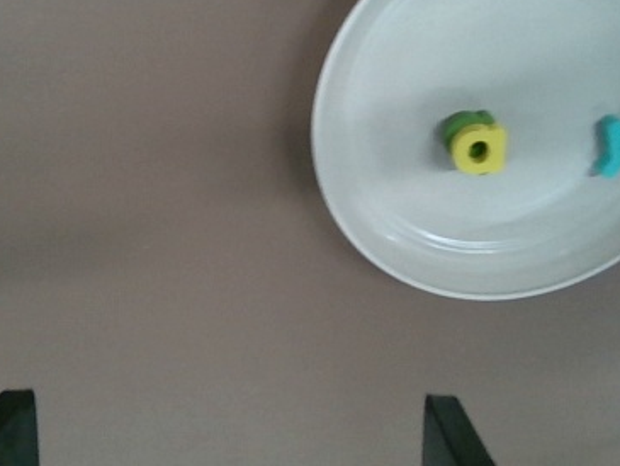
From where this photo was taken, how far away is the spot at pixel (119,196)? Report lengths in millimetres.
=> 338
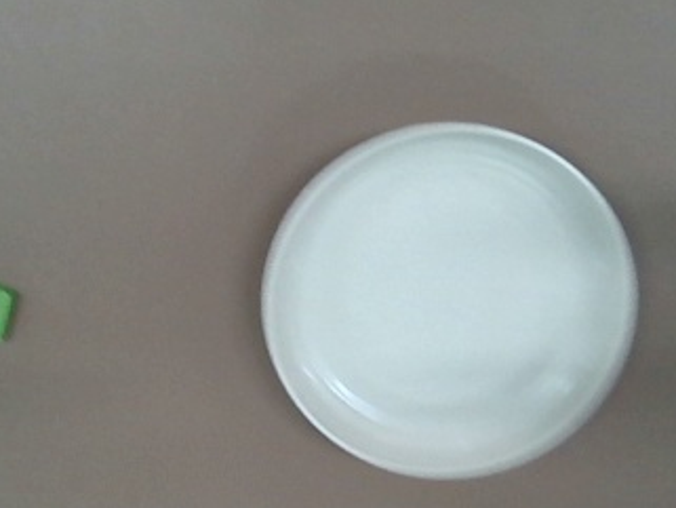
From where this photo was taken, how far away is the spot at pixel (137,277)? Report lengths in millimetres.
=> 465
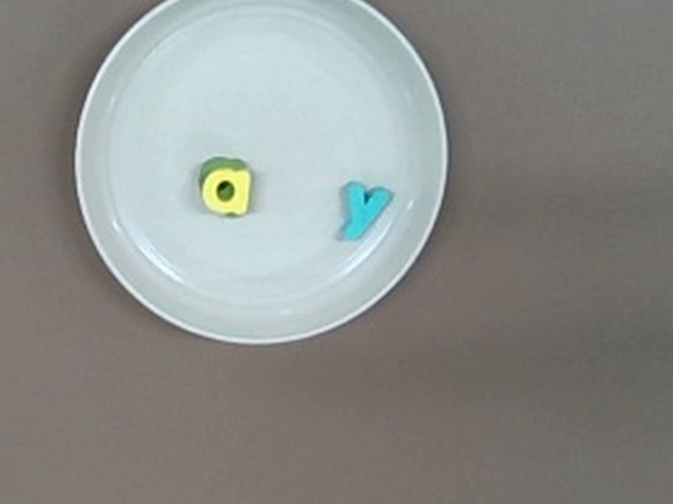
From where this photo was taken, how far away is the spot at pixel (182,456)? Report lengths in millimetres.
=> 566
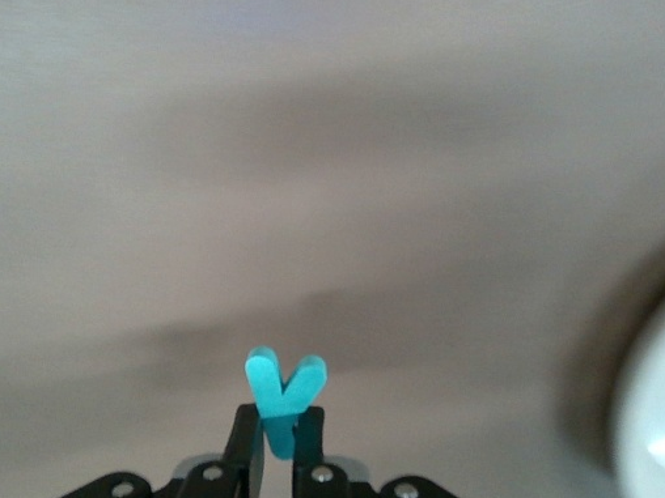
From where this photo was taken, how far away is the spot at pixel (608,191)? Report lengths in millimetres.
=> 214
